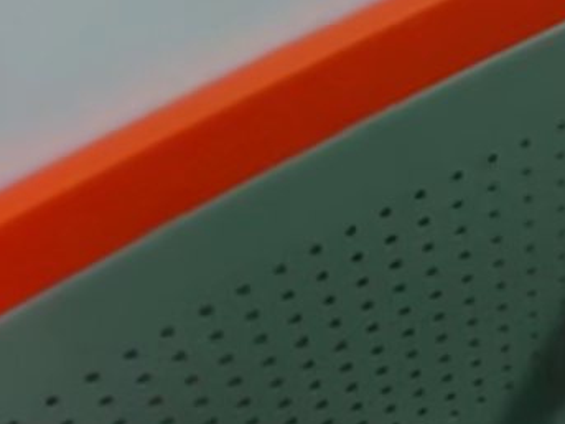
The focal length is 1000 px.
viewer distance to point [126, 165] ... 0.20 m
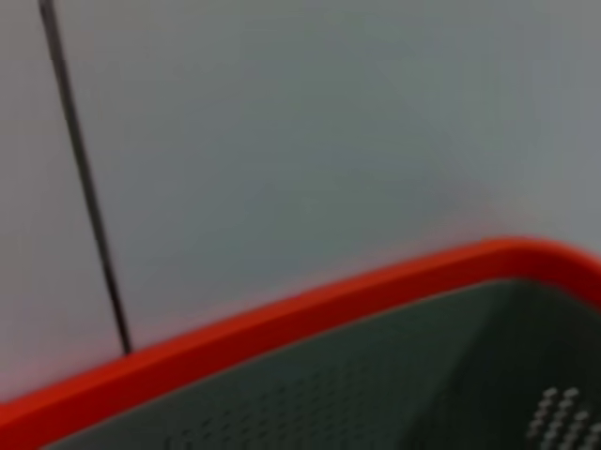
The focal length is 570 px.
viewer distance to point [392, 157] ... 0.26 m
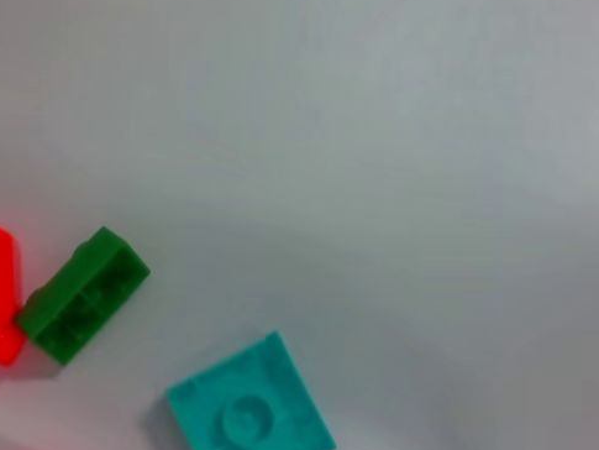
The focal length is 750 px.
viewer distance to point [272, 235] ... 0.20 m
